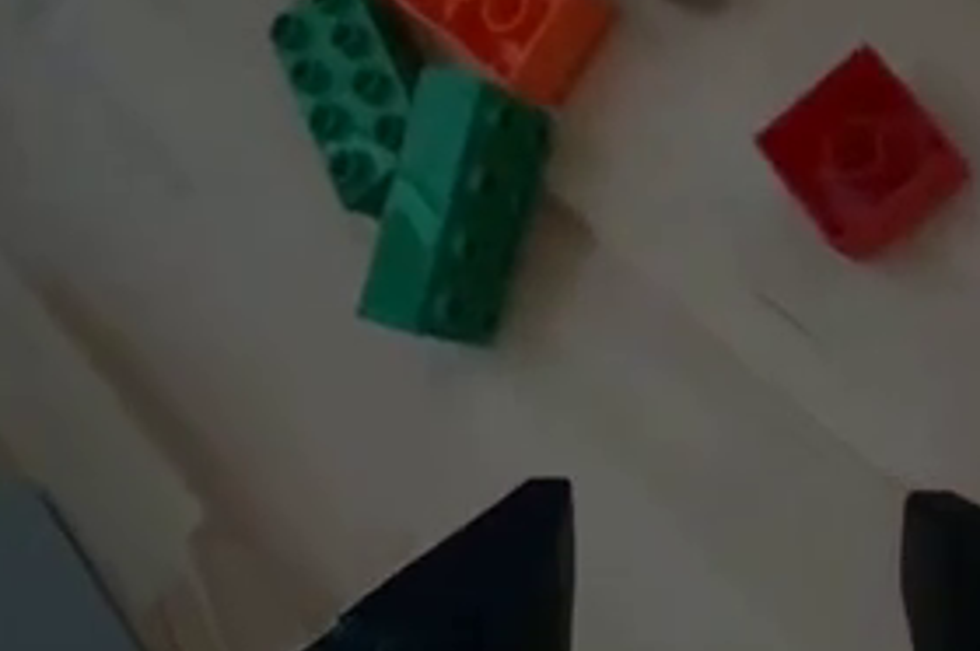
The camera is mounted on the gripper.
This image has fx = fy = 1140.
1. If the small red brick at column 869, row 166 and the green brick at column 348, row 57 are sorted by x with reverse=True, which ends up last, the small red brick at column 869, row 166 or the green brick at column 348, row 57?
the green brick
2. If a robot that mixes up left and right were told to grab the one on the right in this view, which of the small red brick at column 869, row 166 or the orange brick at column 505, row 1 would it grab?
the orange brick
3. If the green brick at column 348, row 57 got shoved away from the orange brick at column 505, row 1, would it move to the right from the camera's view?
no
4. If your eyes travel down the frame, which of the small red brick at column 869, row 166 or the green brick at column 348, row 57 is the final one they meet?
the small red brick
